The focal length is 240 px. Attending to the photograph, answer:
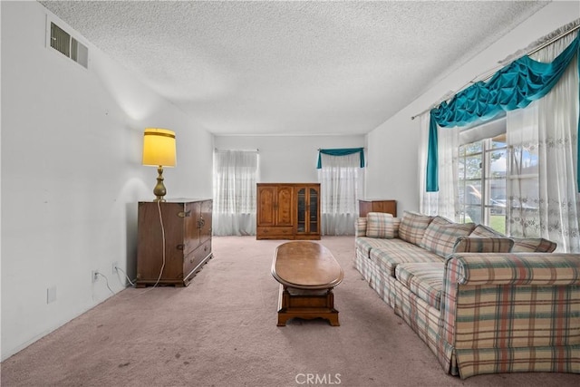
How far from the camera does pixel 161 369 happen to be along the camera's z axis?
1418 millimetres

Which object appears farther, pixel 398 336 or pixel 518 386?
pixel 398 336

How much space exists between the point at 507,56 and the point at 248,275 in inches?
131

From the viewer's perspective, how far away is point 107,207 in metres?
2.40

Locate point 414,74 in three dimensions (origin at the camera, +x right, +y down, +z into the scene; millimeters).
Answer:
(1417, -1350, 2764)

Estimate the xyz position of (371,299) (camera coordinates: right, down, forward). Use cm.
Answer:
(79, 103, 235)

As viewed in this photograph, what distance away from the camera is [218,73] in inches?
108

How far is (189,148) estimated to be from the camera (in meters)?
4.32

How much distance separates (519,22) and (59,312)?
4.29m

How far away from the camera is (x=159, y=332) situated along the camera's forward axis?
70.9 inches

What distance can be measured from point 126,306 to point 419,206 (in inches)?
143

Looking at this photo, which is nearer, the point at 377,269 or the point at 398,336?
the point at 398,336

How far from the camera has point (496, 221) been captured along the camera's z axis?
240 cm

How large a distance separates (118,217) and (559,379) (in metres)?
3.61

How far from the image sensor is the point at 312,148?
5832 mm

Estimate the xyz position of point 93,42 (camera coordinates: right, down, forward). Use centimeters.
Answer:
(-177, -137, 219)

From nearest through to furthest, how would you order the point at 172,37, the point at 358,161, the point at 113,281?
the point at 172,37, the point at 113,281, the point at 358,161

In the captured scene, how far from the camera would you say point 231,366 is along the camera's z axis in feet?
4.75

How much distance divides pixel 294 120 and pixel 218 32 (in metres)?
2.65

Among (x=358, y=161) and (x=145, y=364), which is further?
(x=358, y=161)

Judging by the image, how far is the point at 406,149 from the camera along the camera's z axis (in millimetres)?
3820

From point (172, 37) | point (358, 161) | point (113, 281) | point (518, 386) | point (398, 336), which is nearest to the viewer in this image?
point (518, 386)

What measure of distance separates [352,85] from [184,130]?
2.79 m
